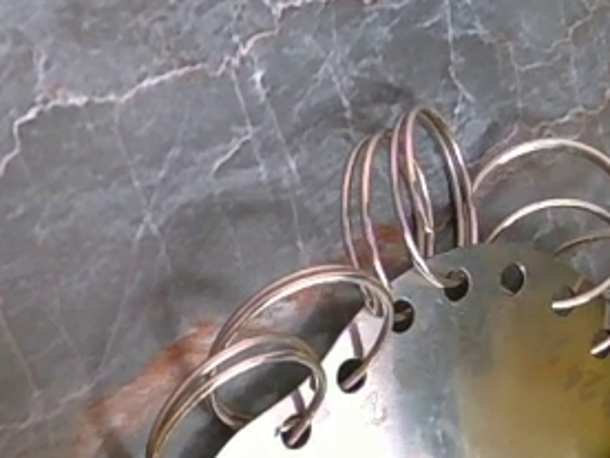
> How far back from the lens is point <535, 67>? Reply in plain English.
Point <535, 67> sits about 5.3 in away.
> I'd like to know which is nearer the camera: point <206, 266> or point <491, 332>. Reply in plain English.
Going with point <206, 266>.
> does point <215, 439> sit further than 8.2 in away from the lens
No
> What's the camera depth reading for point <120, 410>? Reply in plain English.
Roughly 3.5 in.
> Can you tell how far point <211, 368> is from the camera? Reply in plain English.
Estimated at 3.9 in.
